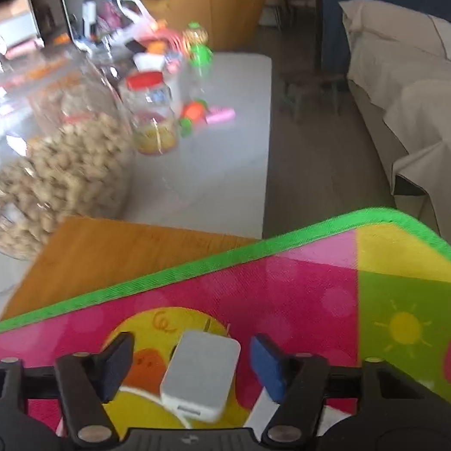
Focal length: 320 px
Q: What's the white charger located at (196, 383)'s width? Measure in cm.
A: 3.3 cm.
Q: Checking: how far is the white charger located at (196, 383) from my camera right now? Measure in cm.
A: 15.2 cm.
